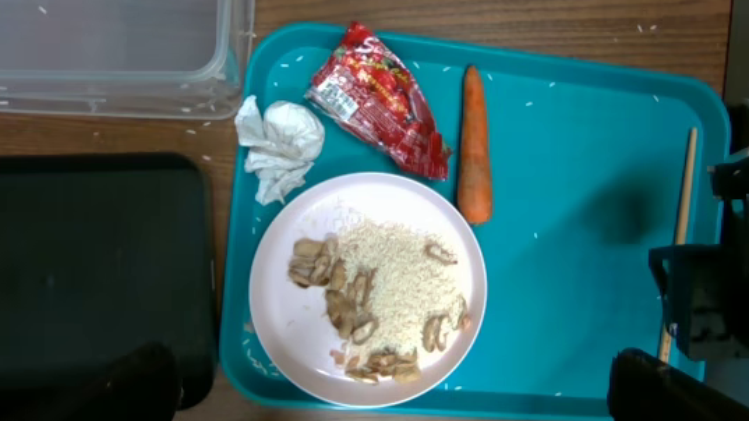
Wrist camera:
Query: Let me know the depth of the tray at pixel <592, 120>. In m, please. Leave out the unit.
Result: 0.392
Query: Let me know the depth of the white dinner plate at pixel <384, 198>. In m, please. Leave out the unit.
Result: 0.364
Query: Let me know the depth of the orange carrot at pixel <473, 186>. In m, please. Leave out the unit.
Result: 0.356
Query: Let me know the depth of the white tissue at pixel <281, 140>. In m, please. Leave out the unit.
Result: 0.332
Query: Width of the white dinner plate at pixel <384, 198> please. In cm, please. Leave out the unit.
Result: 18.7
